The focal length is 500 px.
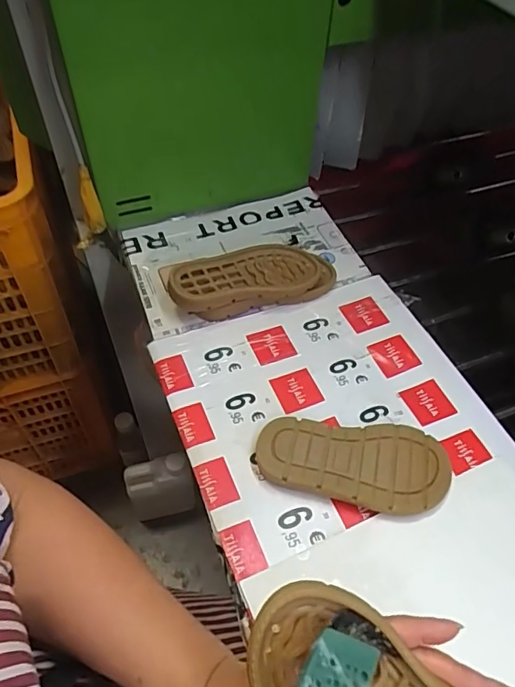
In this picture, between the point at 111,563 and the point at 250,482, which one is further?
the point at 250,482

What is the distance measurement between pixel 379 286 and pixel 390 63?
0.254 meters

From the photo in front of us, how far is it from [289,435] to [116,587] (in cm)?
16.8

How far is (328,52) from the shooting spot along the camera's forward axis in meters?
0.529

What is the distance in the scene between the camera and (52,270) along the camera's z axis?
2.617ft

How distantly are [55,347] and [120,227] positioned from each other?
352 mm

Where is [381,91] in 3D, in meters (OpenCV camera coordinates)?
(0.146, -0.297, 0.595)

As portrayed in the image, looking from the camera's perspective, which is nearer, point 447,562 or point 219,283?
point 447,562

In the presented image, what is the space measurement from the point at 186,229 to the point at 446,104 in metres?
0.424

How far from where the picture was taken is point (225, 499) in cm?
39.3

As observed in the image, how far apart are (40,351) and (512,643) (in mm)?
789

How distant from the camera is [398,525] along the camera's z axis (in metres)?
0.383

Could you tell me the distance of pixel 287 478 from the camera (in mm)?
388

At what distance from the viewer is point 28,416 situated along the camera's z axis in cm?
101.3

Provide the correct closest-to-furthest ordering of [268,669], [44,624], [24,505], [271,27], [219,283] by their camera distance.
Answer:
[268,669]
[44,624]
[24,505]
[271,27]
[219,283]

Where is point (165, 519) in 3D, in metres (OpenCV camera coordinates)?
(-0.211, 0.402, 1.151)

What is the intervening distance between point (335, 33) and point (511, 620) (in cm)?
54.5

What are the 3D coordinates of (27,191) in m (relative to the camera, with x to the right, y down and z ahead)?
(-0.303, -0.200, 0.664)

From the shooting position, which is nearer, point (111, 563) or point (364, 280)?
point (111, 563)

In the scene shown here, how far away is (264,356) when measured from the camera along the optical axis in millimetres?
484

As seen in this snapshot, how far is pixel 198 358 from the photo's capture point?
0.477 metres

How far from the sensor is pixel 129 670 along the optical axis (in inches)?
11.45

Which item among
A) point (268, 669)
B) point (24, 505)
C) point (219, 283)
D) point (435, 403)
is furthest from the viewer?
point (219, 283)
